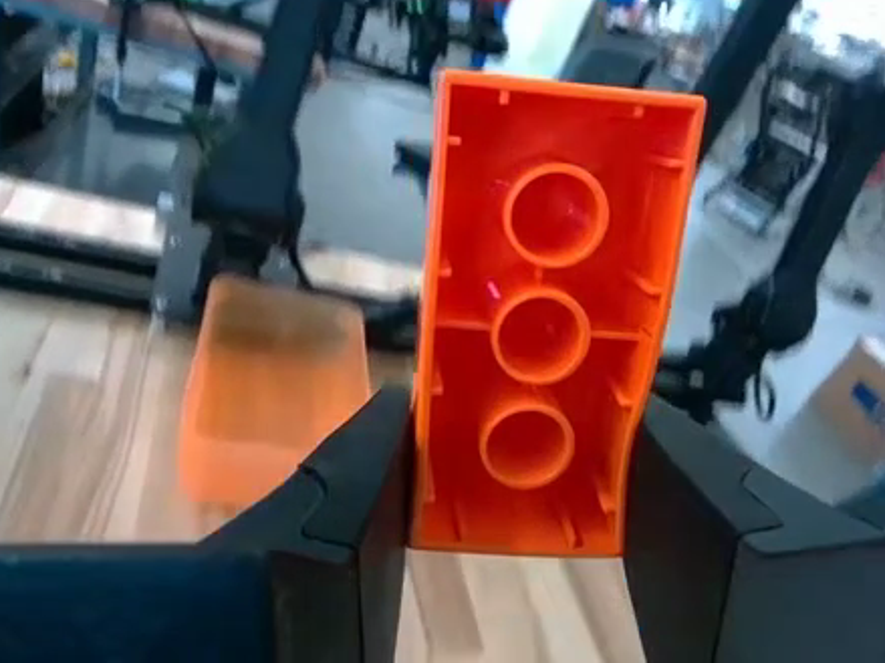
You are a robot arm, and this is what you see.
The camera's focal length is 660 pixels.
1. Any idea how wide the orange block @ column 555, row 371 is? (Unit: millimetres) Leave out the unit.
33
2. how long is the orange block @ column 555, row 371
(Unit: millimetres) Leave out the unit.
66
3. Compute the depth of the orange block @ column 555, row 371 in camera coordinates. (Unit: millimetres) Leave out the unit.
89
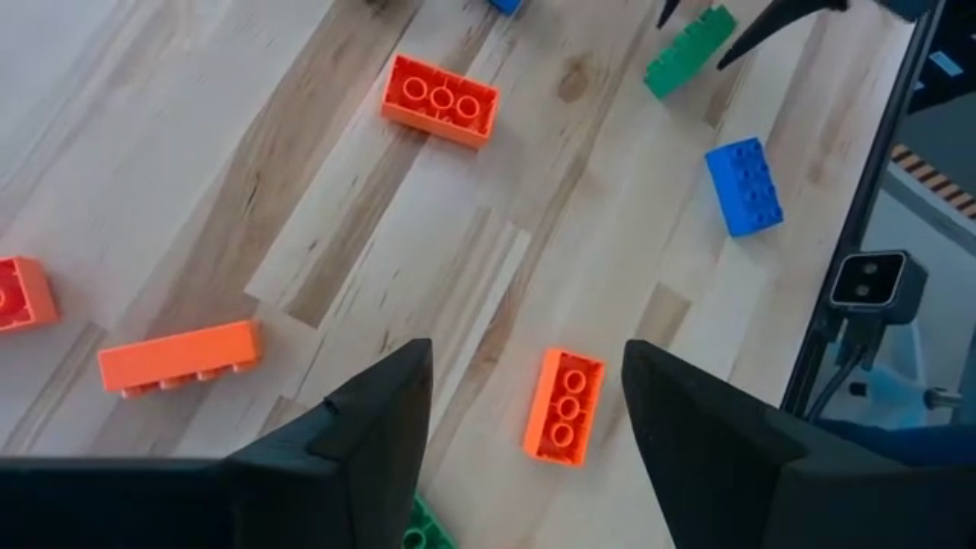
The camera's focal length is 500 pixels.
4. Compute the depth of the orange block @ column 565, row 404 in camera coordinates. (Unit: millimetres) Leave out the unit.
303
